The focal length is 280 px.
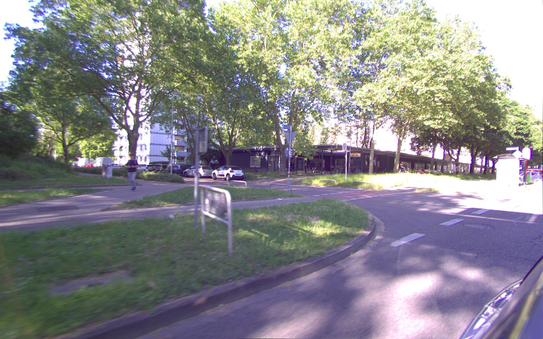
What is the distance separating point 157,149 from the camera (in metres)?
70.5

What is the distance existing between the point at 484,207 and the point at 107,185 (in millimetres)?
18010

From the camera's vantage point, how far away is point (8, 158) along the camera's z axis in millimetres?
19537

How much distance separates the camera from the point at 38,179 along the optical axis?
51.2ft

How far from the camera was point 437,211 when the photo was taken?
929cm

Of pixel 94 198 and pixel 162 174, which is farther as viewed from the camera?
pixel 162 174

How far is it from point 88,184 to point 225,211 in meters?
11.4

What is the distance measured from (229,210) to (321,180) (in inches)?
605

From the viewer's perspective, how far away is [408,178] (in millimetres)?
23441

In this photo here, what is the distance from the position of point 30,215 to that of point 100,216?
5.75 feet

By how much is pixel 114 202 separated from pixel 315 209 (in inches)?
276

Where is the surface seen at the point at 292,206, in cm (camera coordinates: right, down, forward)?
(78, 125, 911)

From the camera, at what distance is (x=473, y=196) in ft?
46.2

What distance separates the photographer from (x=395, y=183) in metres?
20.8

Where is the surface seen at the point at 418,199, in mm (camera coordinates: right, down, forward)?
(6682, 1438, 12429)

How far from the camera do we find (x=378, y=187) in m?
19.6

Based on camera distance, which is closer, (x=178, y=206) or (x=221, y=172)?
(x=178, y=206)

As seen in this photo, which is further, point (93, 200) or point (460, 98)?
point (460, 98)

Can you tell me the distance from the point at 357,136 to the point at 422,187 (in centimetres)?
3098

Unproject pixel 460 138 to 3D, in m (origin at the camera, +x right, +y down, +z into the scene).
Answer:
(27.51, -3.86, 40.16)

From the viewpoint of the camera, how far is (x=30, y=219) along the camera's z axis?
6903 mm

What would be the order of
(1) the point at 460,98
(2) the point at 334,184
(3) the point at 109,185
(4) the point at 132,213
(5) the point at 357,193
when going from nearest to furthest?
(4) the point at 132,213 → (5) the point at 357,193 → (3) the point at 109,185 → (2) the point at 334,184 → (1) the point at 460,98

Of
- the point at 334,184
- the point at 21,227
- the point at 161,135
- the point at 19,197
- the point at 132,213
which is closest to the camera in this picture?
the point at 21,227
